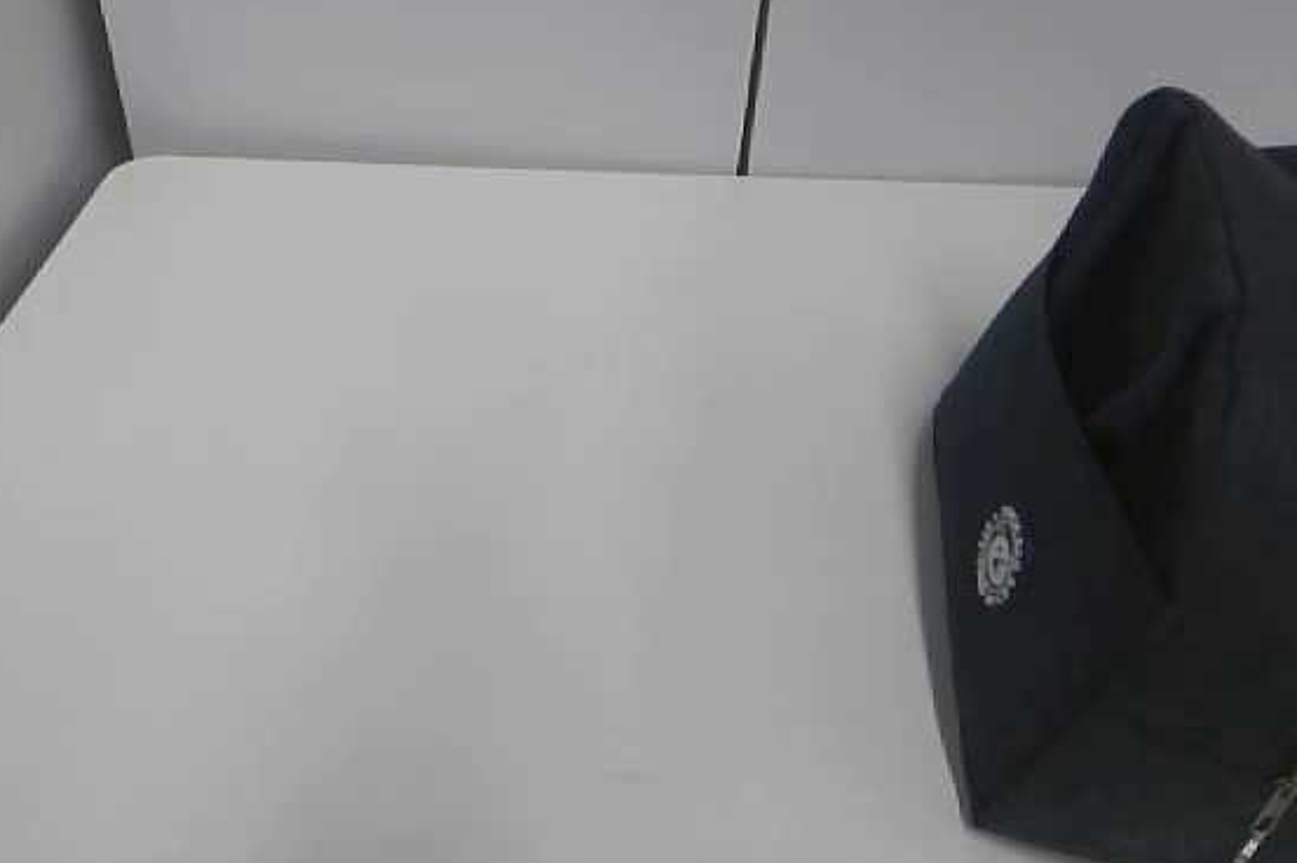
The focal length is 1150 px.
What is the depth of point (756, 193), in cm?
65.3
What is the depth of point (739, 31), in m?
0.644
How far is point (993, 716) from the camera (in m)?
0.388
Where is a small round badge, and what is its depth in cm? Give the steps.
Position in the image: (997, 556)
Edge pixels: (1000, 507), (1000, 606)
Apparent size = 606 − 507 = 99 px
Actual size ≈ 3.7 cm
Distance = focal length × actual size / apparent size = 1150 × 3.7 / 99 = 43.0 cm
